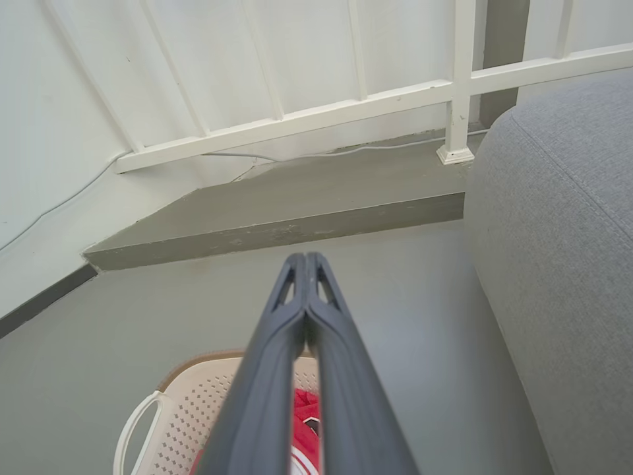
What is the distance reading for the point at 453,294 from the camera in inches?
23.09

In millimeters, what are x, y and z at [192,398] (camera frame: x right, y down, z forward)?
(-173, 227, 438)

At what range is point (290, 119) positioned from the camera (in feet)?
2.38

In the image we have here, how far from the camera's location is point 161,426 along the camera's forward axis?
0.39 m

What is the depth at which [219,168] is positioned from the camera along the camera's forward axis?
1001mm

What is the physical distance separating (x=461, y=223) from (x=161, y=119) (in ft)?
2.63

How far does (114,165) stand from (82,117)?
132 millimetres

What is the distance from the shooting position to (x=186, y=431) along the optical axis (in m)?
0.42

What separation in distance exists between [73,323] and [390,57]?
1.07 meters

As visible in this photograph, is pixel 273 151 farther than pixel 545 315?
Yes

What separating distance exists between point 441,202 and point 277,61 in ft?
1.91

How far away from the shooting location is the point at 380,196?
0.73m

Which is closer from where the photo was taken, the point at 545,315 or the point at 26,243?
the point at 545,315

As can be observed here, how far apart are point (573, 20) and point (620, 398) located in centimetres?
70.1

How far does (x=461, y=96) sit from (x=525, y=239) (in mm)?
480

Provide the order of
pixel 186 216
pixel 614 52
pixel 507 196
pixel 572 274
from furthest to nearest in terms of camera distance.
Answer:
pixel 186 216
pixel 614 52
pixel 507 196
pixel 572 274

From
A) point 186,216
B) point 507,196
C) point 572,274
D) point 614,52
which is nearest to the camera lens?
point 572,274

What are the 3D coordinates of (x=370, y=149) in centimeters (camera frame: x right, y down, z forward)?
(15.2, -24.8, 92.2)

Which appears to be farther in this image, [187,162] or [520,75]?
[187,162]

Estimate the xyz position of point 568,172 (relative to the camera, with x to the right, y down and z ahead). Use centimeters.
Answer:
(22.1, -5.7, 29.3)

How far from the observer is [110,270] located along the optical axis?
0.87 metres

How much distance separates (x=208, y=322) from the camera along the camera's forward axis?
25.78 inches

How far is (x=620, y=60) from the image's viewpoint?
0.62 metres
